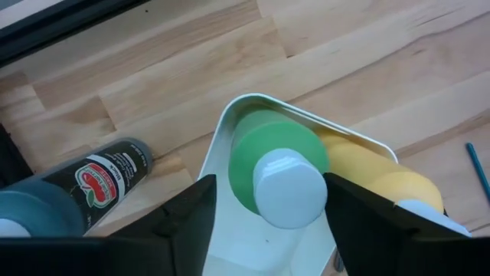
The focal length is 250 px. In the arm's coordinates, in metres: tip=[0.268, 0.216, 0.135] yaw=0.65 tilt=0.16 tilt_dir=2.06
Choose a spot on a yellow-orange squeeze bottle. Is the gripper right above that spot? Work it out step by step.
Yellow-orange squeeze bottle: pixel (383, 180)
Going straight down, the gripper lands at: (270, 184)
Error right in the picture ≈ 0.059 m
Error up in the picture ≈ -0.005 m
Picture right, in the arm's axes = (cos(yaw), sin(yaw)) = (cos(0.65), sin(0.65)) = (0.796, 0.605)
Picture up, in the arm's axes = (-sin(yaw), cos(yaw)) = (-0.605, 0.796)
Move = error right × picture right + error up × picture up = 0.059 × (0.796, 0.605) + (-0.005) × (-0.605, 0.796) = (0.050, 0.032) m
Target = tip + move = (0.268, 0.216) + (0.050, 0.032) = (0.318, 0.248) m
Length of the move = √(0.050² + 0.032²) = 0.059 m
Lined up (within 0.02 m)? 0.059 ≥ 0.02, so no
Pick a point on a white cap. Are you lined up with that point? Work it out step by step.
White cap: pixel (276, 172)
Going straight down, the gripper lands at: (270, 184)
Error right in the picture ≈ 0.001 m
Error up in the picture ≈ 0.011 m
Picture right, in the arm's axes = (cos(yaw), sin(yaw)) = (cos(0.65), sin(0.65)) = (0.796, 0.605)
Picture up, in the arm's axes = (-sin(yaw), cos(yaw)) = (-0.605, 0.796)
Move = error right × picture right + error up × picture up = 0.001 × (0.796, 0.605) + 0.011 × (-0.605, 0.796) = (-0.006, 0.009) m
Target = tip + move = (0.268, 0.216) + (-0.006, 0.009) = (0.262, 0.225) m
Length of the move = √((-0.006)² + 0.009²) = 0.011 m
Lined up (within 0.02 m)? 0.011 < 0.02, so yes
